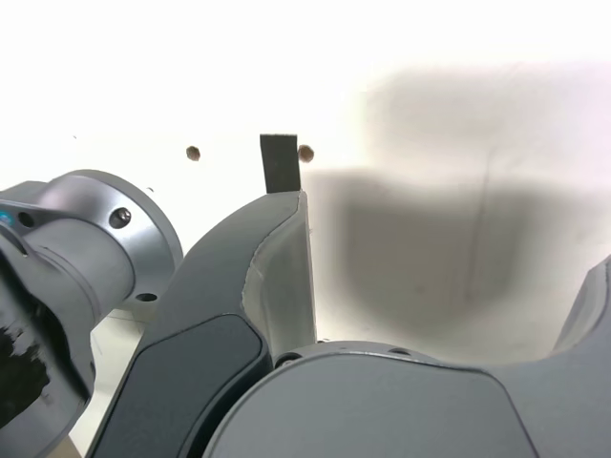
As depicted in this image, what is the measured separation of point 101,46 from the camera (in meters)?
0.189

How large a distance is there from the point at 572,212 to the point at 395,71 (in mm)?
106

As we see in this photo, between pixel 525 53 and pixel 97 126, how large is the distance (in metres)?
0.217

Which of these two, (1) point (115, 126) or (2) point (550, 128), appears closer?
(2) point (550, 128)

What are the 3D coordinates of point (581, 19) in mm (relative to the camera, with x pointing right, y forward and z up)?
(104, 138, 78)

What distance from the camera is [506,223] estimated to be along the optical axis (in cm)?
18.3

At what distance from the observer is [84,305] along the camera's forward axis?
0.644ft

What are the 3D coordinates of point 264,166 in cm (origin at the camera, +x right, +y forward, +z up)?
(-2.0, 20.0, 3.4)

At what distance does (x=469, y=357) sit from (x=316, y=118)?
6.75 inches

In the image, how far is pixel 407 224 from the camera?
19.6 centimetres

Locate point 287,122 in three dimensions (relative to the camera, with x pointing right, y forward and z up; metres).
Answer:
(-0.007, 0.185, 0.053)

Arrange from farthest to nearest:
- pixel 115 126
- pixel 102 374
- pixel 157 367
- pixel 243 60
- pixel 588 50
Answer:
pixel 102 374, pixel 115 126, pixel 243 60, pixel 588 50, pixel 157 367

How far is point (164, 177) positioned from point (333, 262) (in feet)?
0.365

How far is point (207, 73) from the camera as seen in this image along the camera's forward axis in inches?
7.19

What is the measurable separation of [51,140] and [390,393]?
0.252 m

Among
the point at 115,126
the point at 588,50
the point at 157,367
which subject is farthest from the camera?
the point at 115,126

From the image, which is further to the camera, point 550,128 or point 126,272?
point 126,272

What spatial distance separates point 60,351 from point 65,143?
0.122 m

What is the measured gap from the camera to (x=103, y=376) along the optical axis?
34.7cm

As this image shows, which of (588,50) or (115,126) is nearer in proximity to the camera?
(588,50)

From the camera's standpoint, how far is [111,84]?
0.198m

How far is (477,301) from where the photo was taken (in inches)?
8.20

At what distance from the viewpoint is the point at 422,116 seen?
0.553 feet
